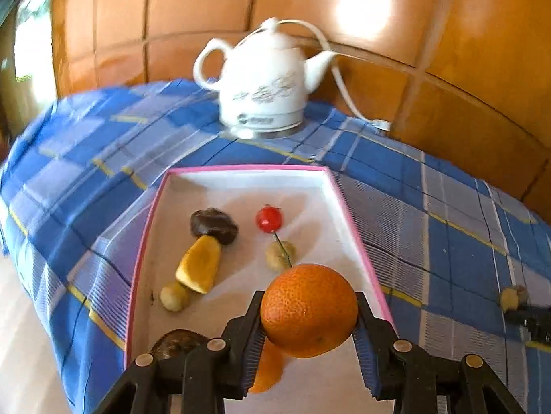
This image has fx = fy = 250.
Give the 3D distance separating the white electric kettle at [265, 89] and the pink-rimmed tray at [345, 216]. Report lengths in inches. Round it. Number only.
Answer: 9
Which is the closer of the two, the red cherry tomato or the white electric kettle?
Answer: red cherry tomato
Which is closest to the camera between the orange tangerine and the dark fruit?
Answer: orange tangerine
